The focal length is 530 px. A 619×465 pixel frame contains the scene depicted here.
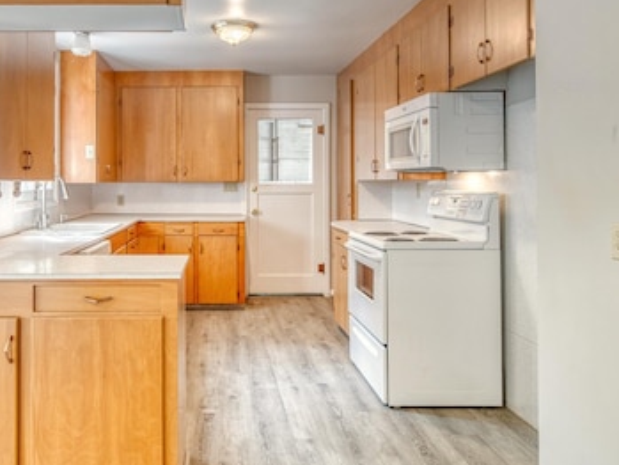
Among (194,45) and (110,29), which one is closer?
(110,29)

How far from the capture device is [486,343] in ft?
10.5

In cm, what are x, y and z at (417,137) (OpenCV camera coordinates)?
(61, -57, 325)

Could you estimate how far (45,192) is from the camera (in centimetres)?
369

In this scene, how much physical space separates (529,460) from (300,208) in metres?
3.43

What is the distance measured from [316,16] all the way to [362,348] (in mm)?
2178

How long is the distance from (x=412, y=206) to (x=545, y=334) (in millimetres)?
2220

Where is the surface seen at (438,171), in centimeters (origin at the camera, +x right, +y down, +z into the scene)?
(74, -38, 334)

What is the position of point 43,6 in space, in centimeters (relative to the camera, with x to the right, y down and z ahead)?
(-99, -84, 177)

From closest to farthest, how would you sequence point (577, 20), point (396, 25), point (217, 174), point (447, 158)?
point (577, 20) → point (447, 158) → point (396, 25) → point (217, 174)

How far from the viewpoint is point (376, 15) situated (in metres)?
3.58

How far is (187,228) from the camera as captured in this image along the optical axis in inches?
197

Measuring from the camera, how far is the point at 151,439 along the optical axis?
200 centimetres

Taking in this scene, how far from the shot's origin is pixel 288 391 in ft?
10.8

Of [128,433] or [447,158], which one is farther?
[447,158]

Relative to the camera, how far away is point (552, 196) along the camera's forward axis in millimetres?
2150

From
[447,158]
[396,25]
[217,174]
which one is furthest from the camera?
[217,174]

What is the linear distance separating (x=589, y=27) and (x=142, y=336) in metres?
1.88

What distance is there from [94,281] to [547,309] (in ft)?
5.62

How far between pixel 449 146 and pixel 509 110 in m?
0.38

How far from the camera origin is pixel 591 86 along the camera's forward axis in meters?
1.91

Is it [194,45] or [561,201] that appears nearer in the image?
[561,201]

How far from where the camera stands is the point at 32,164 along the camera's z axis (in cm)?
253
